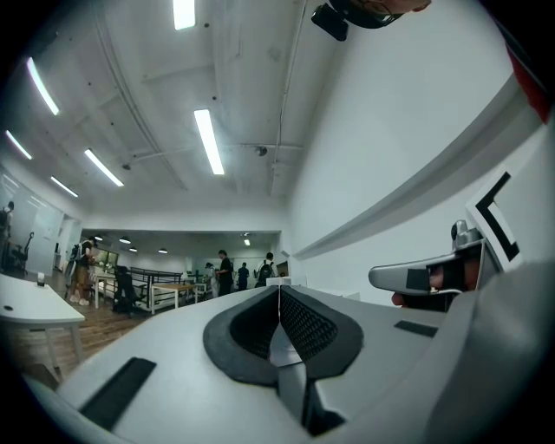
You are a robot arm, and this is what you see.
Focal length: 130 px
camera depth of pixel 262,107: 155 centimetres
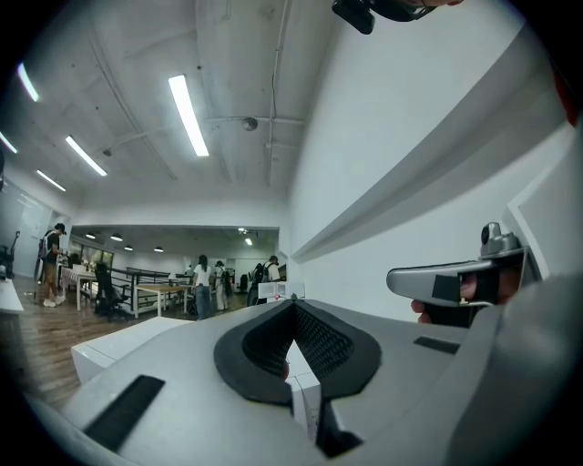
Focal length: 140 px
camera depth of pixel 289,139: 188 centimetres
